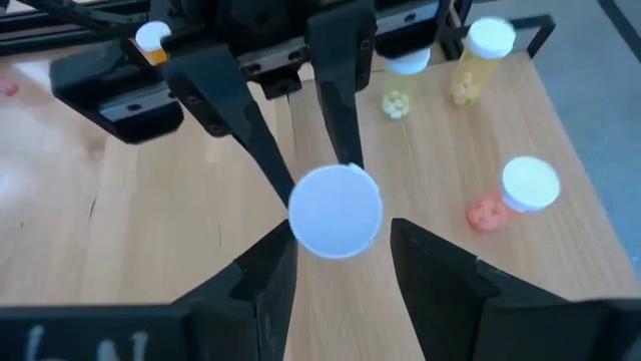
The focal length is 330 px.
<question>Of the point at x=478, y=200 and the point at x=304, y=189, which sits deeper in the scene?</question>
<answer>the point at x=478, y=200</answer>
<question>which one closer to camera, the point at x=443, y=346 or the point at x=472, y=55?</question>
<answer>the point at x=443, y=346</answer>
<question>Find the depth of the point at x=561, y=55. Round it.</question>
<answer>1.25 meters</answer>
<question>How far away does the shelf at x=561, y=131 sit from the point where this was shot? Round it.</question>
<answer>0.23 meters</answer>
